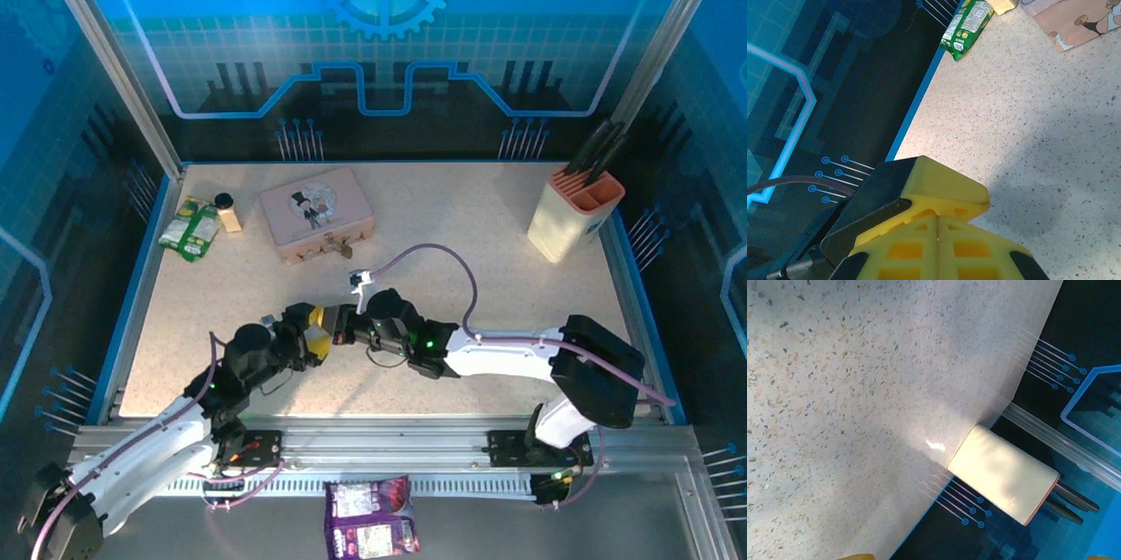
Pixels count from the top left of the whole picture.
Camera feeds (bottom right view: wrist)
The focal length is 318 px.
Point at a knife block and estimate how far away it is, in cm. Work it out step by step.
Pixel: (1003, 474)
Edge pixels: (985, 497), (1019, 448)
Size in the image = sqrt((1019 - 985)^2 + (497 - 448)^2) = 60 px
Real size ≈ 12.2 cm
Distance from the camera = focal length * real size / size in the image = 318 * 12.2 / 60 = 64.7 cm
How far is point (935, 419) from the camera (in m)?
0.415
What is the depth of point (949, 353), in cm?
32.3
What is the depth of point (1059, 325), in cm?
68.7
